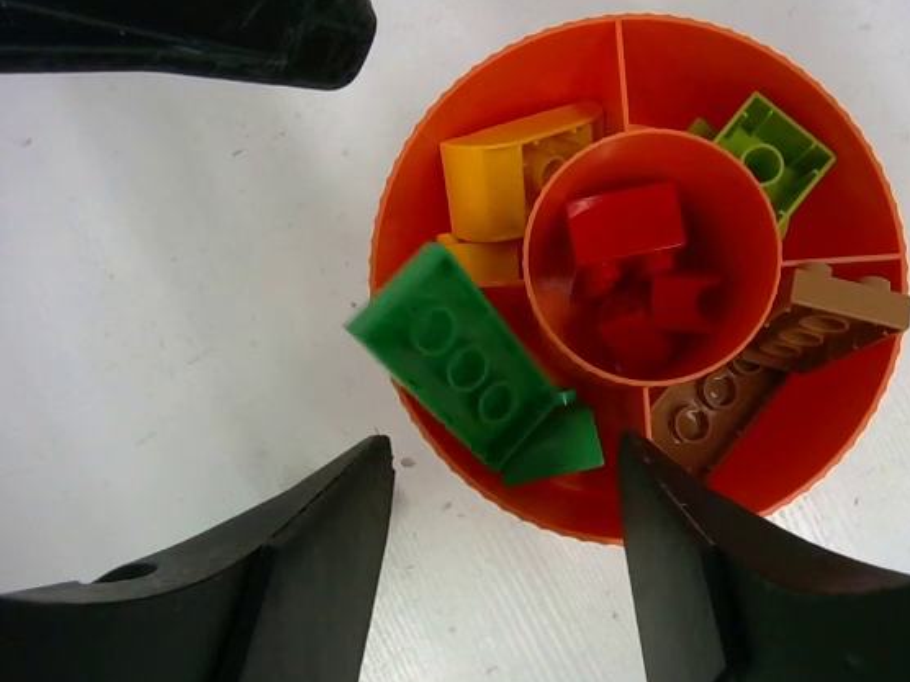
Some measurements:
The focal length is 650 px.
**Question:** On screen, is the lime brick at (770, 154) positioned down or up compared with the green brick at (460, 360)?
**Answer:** up

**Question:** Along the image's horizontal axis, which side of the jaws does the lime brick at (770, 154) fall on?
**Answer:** right

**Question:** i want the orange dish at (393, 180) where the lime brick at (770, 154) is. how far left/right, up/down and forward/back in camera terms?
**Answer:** right by 11cm / up by 1cm / forward by 1cm

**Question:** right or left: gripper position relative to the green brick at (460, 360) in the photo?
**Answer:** right

